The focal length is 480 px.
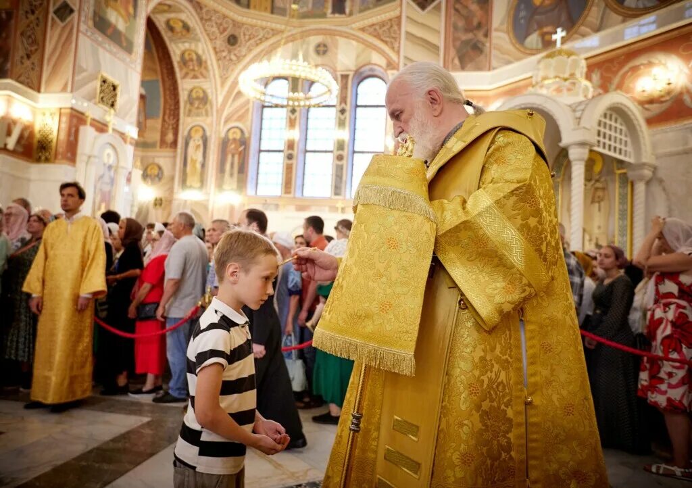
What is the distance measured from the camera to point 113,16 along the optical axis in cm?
1180

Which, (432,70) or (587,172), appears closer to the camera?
(432,70)

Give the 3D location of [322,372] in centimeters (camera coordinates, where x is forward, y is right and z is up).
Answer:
(439, -21, -117)

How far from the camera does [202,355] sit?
1492 mm

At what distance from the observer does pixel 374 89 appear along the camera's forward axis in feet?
56.1

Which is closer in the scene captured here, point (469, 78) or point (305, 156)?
point (469, 78)

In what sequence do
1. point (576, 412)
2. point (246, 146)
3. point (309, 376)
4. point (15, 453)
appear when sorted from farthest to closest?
point (246, 146)
point (309, 376)
point (15, 453)
point (576, 412)

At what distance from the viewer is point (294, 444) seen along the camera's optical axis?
342 centimetres

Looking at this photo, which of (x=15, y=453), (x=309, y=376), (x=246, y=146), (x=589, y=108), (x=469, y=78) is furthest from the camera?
(x=246, y=146)

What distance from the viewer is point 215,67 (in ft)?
56.1

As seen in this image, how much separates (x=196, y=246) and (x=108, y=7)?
9.94 m

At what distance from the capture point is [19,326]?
4680 mm

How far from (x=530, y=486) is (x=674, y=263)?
259cm

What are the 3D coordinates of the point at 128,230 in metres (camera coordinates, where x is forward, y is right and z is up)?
(4.99, -2.26, 0.14)

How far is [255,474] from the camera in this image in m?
2.94

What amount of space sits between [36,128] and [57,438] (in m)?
9.70

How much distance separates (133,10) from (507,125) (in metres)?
13.8

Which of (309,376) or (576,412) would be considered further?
(309,376)

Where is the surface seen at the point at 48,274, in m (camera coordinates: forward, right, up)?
(4.05, -2.50, -0.25)

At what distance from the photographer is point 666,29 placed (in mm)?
8914

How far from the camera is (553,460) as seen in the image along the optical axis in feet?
4.79

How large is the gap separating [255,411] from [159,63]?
1843 cm

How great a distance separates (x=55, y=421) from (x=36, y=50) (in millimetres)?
10015
